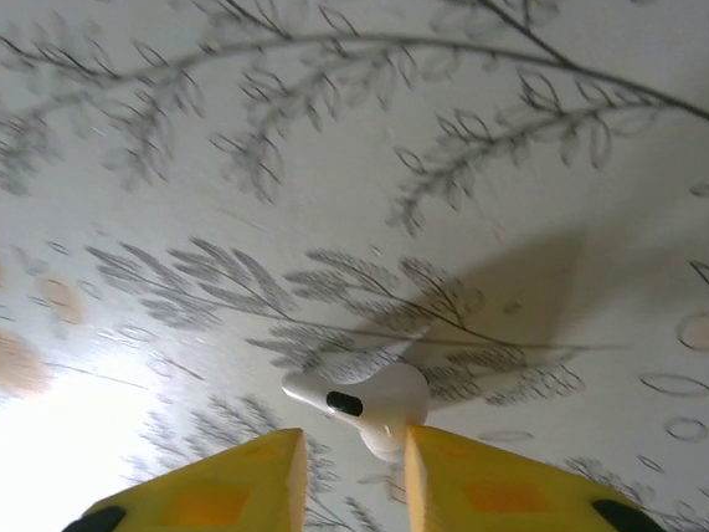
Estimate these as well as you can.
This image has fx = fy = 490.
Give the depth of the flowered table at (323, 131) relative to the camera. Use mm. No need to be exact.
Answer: 81
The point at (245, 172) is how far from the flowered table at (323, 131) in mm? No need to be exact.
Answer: 18
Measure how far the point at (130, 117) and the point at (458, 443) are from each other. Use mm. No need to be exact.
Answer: 83
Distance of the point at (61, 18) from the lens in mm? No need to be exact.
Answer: 84
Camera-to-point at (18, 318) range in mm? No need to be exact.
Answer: 130
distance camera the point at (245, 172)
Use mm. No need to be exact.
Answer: 89
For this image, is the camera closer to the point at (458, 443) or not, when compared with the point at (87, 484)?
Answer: Yes
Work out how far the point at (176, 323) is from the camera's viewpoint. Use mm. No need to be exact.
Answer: 114
